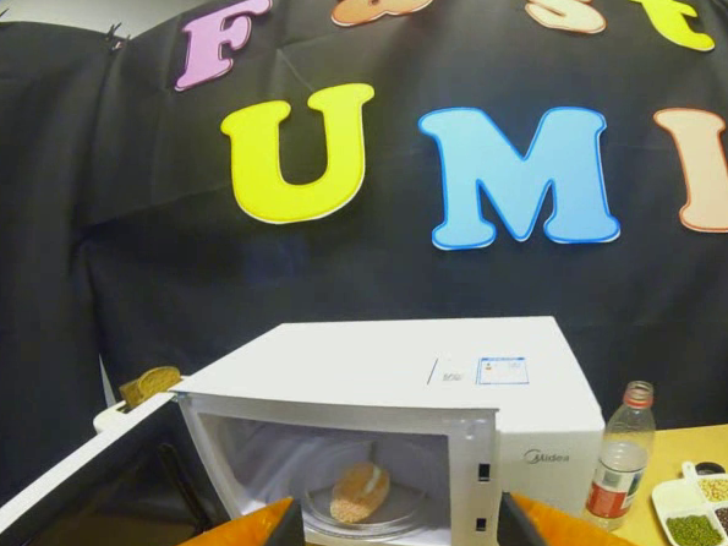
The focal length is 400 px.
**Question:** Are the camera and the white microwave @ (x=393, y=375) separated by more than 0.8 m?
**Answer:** no

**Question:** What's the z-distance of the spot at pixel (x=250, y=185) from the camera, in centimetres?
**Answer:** roughly 75.3 cm

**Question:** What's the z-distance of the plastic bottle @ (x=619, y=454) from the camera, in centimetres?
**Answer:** roughly 29.8 cm

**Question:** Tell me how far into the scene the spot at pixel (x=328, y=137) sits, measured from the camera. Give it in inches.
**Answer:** roughly 28.1 in

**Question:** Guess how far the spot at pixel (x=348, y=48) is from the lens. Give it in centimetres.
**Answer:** roughly 70.9 cm

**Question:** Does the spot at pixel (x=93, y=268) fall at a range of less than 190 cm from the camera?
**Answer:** yes

